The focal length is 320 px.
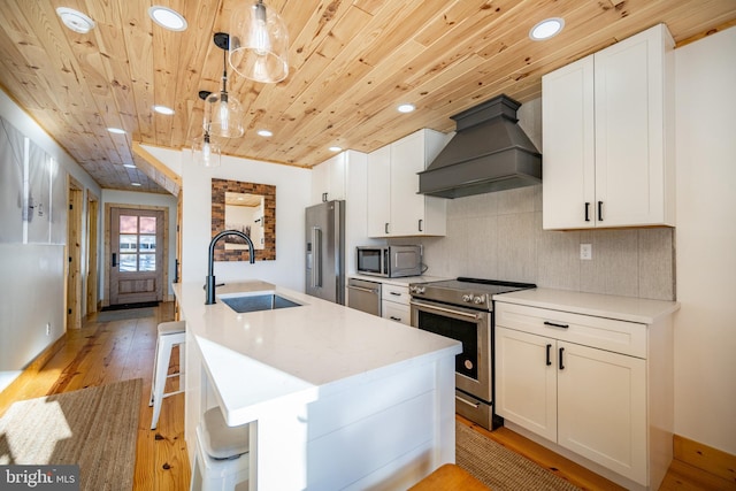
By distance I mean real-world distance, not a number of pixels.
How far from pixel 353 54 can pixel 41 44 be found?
6.00 feet

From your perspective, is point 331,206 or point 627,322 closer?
point 627,322

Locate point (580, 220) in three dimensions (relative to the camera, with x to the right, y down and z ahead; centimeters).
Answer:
(133, -16, 203)

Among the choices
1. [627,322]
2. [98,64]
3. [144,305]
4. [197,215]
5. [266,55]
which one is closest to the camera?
[266,55]

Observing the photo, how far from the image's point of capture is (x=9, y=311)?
2.66m

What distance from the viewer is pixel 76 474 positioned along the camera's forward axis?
5.54 ft

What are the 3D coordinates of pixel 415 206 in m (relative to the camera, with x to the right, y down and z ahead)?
(0.48, -0.39, 3.22)

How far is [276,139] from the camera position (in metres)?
3.55

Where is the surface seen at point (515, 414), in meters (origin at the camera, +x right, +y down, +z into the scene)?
(0.96, 1.10, 2.10)

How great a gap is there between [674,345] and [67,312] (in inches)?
257

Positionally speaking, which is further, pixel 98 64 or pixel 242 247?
pixel 242 247

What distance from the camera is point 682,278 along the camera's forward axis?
1.88 meters

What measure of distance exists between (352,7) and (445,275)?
8.03 ft

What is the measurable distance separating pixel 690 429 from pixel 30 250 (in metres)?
5.30

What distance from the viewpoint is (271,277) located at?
438 cm

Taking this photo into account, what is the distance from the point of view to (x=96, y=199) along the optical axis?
231 inches

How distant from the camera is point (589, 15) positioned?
1648 millimetres

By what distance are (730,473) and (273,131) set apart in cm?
407

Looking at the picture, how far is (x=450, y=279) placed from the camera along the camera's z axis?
123 inches

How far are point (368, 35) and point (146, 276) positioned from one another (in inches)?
281

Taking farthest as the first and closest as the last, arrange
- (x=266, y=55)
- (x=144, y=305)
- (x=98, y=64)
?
(x=144, y=305) → (x=98, y=64) → (x=266, y=55)

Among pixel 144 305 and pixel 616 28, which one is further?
pixel 144 305

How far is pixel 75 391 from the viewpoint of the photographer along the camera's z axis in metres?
2.70
